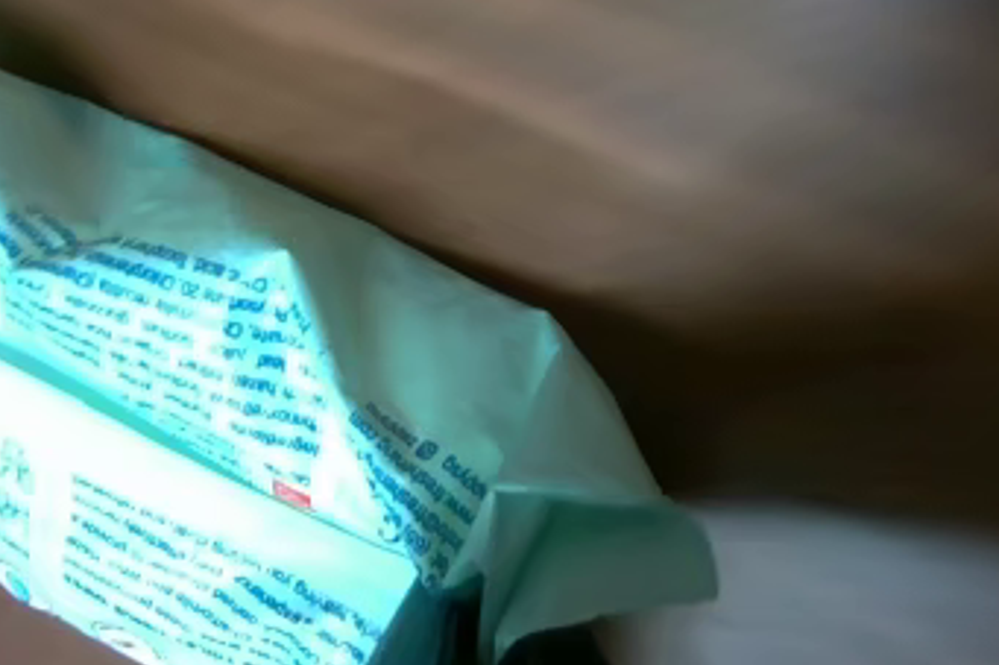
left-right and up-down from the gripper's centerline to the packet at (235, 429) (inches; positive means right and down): [-1, -1]
